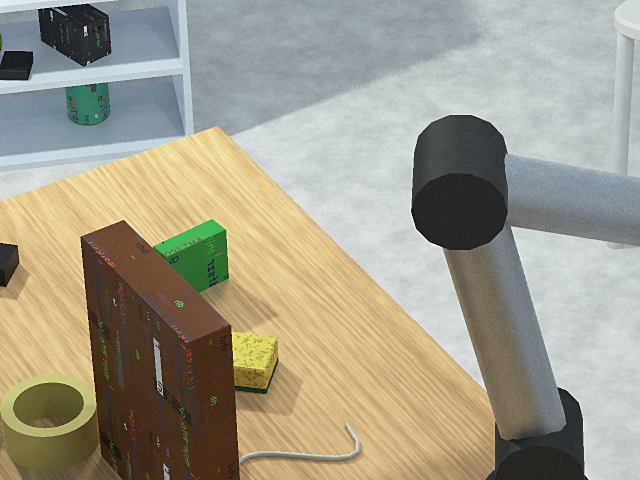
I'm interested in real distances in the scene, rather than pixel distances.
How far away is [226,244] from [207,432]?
49.1 cm

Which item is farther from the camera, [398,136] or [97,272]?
[398,136]

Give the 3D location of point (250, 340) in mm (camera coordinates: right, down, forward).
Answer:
(-77, 112, 2969)

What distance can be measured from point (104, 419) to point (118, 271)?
0.24 meters

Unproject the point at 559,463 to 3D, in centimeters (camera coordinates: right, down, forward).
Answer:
(23.9, 22.3, 266.7)

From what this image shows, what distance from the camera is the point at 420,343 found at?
301.2 cm

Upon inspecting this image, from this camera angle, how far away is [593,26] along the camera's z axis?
513.1 cm

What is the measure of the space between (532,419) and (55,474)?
0.54 meters

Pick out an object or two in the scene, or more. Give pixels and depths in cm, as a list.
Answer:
- box (157,365): 263.5 cm

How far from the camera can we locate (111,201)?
3246 millimetres

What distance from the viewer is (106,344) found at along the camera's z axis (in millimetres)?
2737

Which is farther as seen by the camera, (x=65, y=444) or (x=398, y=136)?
(x=398, y=136)

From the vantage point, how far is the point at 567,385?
4.27 metres

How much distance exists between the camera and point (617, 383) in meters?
4.28

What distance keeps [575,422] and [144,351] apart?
0.44 m

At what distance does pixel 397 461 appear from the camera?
285.2cm

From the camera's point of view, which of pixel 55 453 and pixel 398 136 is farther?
pixel 398 136

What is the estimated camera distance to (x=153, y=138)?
4839 millimetres
